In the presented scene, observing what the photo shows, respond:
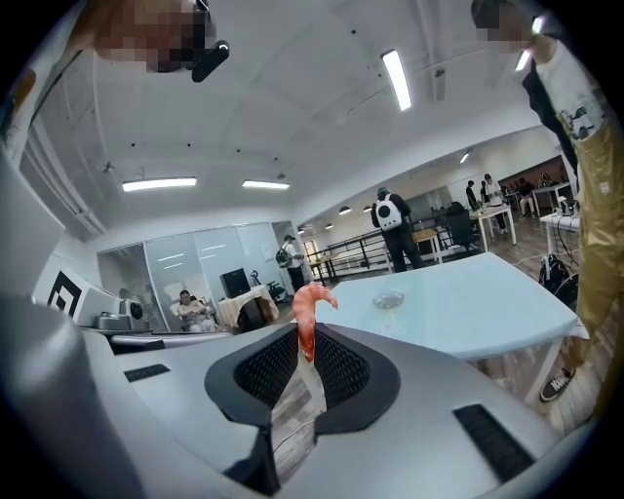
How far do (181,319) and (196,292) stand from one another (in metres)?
0.710

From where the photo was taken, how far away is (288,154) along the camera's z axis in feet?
10.800

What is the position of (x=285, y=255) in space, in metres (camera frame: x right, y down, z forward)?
(-0.546, 0.142, 3.029)

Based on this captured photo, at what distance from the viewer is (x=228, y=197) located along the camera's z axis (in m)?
3.411

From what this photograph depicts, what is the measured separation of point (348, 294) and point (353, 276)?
9.918 feet

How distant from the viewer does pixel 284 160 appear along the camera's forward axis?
11.359ft

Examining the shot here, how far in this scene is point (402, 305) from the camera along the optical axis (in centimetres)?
59.9

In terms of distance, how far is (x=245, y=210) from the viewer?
369.0 cm

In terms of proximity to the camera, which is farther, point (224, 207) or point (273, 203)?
point (273, 203)

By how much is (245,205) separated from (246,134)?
1.820 metres

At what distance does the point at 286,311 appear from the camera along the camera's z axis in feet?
9.950

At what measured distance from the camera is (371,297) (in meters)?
0.803

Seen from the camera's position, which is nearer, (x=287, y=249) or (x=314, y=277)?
(x=287, y=249)

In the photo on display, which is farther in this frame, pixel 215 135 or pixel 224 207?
pixel 224 207

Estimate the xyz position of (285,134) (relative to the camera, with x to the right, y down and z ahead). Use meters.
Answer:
(-0.555, -2.418, 2.644)

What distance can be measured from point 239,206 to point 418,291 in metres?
4.066

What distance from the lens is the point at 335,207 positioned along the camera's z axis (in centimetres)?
418.3

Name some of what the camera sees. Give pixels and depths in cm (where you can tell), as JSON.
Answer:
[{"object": "pink shrimp", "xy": [306, 318]}, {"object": "plate", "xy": [390, 301], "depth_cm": 65.1}]
